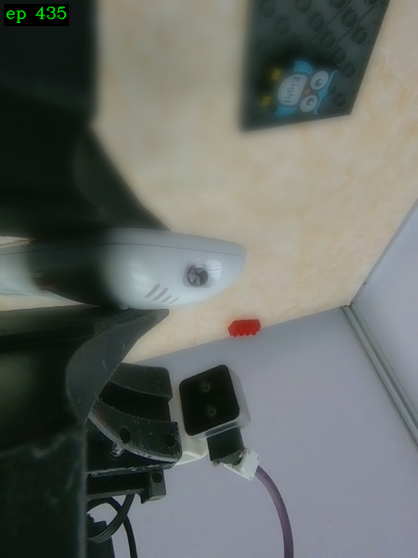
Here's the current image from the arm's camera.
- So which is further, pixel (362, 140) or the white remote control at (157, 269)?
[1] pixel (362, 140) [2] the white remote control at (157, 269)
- [1] pixel (362, 140)
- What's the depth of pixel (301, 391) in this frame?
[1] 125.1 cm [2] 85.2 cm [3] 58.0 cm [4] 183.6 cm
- [2] 85.2 cm
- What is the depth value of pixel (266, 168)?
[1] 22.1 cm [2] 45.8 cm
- [2] 45.8 cm
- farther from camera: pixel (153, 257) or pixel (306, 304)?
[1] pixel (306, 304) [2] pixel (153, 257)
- [1] pixel (306, 304)
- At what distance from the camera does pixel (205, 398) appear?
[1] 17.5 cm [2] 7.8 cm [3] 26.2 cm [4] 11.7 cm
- [3] 26.2 cm
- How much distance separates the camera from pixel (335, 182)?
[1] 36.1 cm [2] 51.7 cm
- [2] 51.7 cm
